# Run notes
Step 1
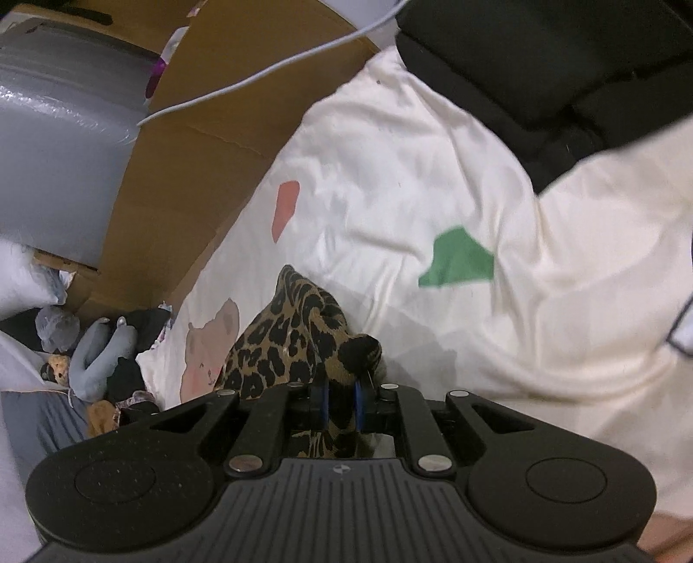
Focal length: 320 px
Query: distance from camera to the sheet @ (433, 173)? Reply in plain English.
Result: 21.2 centimeters from the camera.
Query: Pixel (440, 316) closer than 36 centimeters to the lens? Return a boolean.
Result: True
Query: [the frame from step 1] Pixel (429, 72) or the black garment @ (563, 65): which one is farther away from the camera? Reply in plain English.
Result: Looks like pixel (429, 72).
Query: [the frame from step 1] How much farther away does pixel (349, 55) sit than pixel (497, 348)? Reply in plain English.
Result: 17.1 centimeters farther.
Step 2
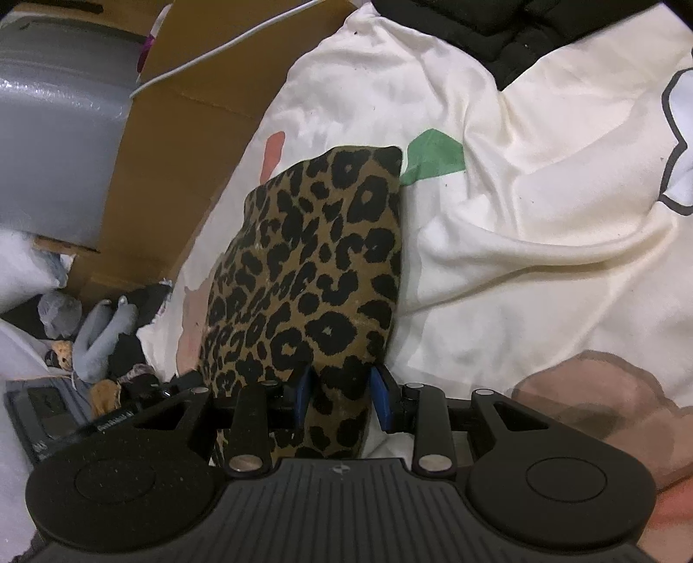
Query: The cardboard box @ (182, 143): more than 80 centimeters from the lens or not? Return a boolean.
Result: False
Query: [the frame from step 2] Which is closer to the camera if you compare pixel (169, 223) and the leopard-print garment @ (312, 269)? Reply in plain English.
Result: The leopard-print garment @ (312, 269) is nearer the lens.
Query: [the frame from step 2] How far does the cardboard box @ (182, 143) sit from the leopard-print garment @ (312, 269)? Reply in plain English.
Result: roughly 42.9 centimeters
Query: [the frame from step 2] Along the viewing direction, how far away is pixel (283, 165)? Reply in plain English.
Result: The depth is 31.9 centimeters.
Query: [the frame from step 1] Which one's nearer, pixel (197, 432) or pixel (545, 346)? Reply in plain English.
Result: I'd say pixel (197, 432).
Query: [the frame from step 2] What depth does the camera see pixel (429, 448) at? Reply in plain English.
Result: 6.4 centimeters from the camera.
